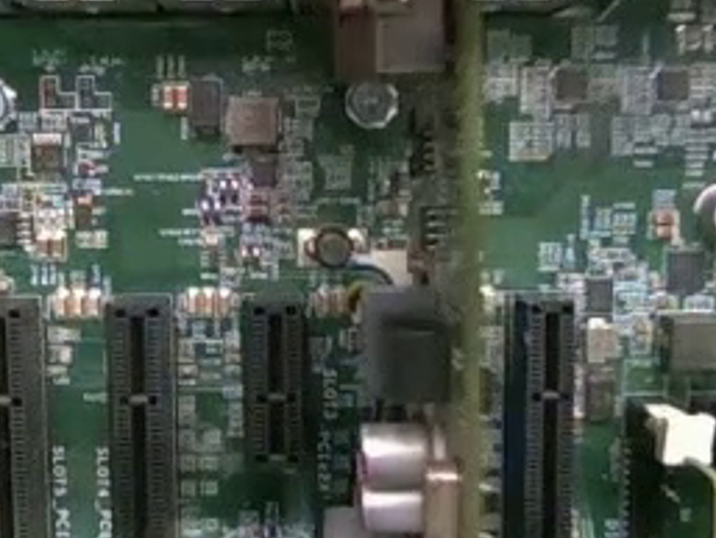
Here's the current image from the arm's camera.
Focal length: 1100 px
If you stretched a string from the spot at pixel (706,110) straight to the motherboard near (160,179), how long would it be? 86 mm.
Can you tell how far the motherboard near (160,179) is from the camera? 169 mm.
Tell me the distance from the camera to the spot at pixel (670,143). 173 mm.
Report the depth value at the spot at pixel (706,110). 173 mm.
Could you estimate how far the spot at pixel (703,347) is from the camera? 170 mm.
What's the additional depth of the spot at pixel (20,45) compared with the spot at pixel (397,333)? 53 mm.
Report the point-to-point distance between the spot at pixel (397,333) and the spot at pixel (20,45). 87 mm.
